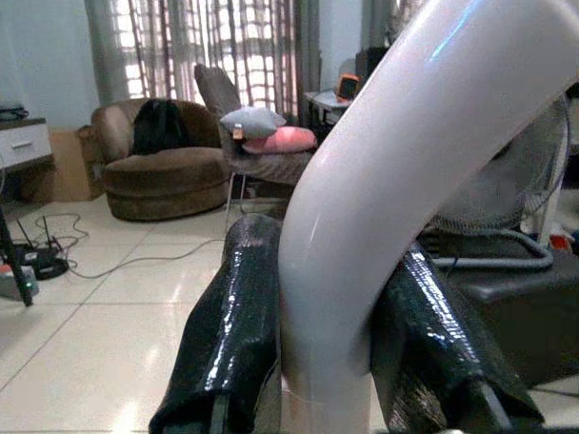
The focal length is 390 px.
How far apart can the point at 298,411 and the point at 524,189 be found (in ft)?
3.10

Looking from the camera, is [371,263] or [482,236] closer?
[371,263]

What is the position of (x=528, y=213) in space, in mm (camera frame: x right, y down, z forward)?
(554, -8, 895)

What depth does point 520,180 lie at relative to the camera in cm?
85.8

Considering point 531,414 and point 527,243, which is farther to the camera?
point 527,243

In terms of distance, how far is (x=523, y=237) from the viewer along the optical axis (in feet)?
3.21

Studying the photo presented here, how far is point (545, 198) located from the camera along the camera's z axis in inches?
35.63

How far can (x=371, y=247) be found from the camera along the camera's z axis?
2.56 inches

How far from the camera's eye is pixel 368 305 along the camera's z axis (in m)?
0.07

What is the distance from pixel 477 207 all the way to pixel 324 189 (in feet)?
3.00

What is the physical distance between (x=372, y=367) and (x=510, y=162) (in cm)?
91.5

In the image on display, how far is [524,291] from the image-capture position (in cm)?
82.6

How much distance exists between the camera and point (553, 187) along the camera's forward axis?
95.3 centimetres

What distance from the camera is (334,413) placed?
83 millimetres

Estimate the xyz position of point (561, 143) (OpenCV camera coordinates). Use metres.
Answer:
(0.613, -0.166, 0.866)

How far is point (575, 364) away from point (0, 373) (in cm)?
144.9
